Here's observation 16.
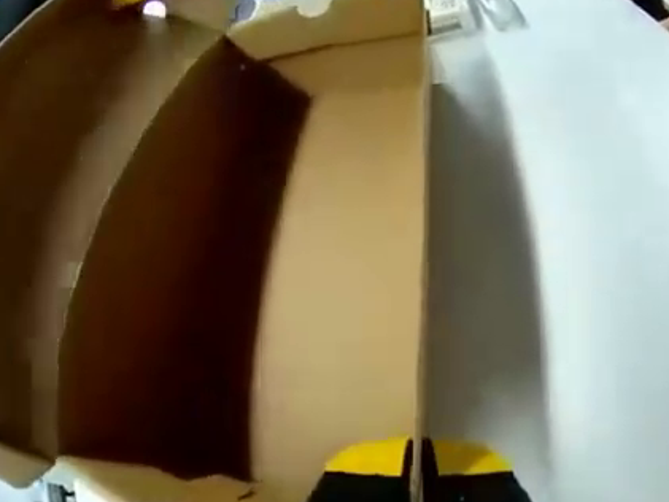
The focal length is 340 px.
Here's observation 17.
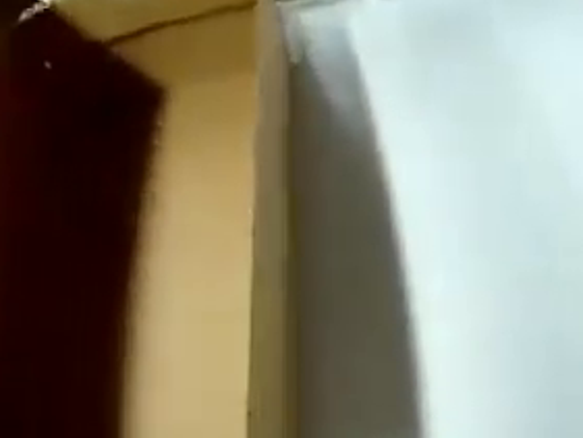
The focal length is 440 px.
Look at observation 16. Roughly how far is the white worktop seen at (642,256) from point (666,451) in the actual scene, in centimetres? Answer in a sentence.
The straight-line distance between the white worktop seen at (642,256) and point (666,451) is 9.4cm.
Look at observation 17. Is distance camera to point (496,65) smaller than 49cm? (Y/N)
Y
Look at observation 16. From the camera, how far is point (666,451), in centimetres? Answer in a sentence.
From where the picture was taken, point (666,451) is about 6.6cm away.
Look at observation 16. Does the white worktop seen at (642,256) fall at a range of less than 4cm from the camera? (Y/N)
N
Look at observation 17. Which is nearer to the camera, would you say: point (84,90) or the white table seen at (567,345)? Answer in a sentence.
Comparing point (84,90) and the white table seen at (567,345), the smaller distance from the camera belongs to the white table seen at (567,345).
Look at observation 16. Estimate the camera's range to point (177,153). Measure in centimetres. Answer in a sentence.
The camera's distance to point (177,153) comes out to 19.2cm.
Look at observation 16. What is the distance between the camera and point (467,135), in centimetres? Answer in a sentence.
The distance from the camera to point (467,135) is 19.8cm.
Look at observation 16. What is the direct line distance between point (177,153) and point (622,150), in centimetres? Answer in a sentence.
The estimated distance from point (622,150) to point (177,153) is 26.6cm.
